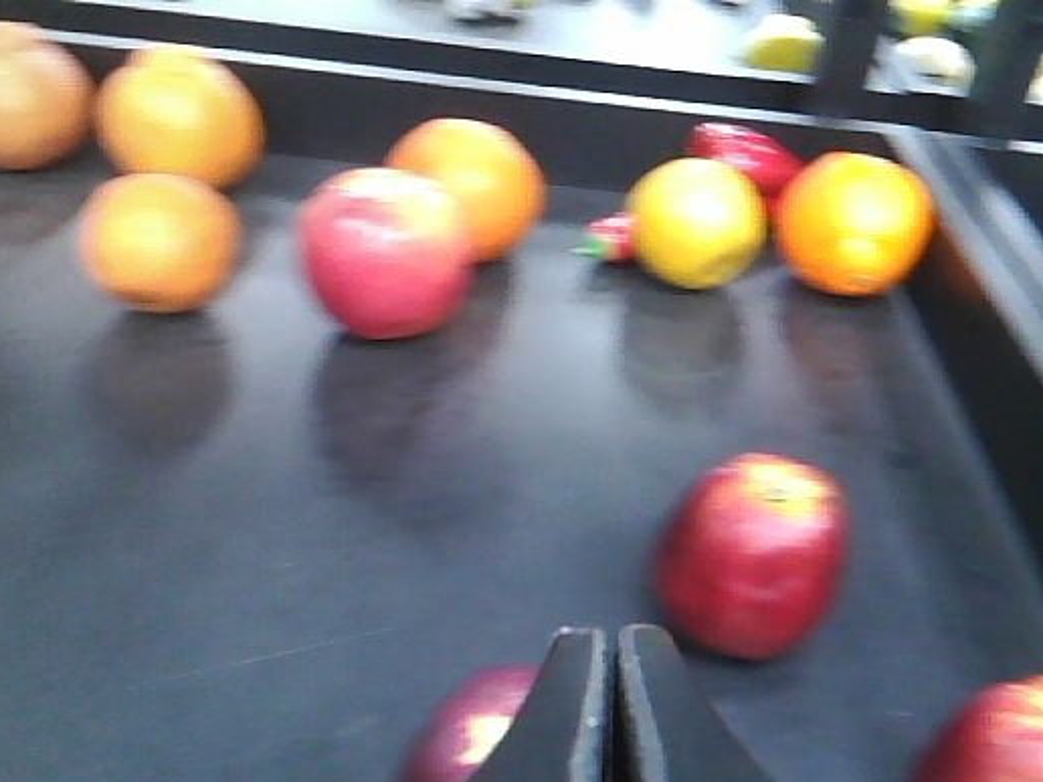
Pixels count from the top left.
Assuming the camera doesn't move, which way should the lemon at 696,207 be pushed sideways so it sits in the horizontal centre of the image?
left
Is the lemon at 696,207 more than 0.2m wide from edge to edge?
no
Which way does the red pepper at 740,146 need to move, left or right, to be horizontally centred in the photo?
left
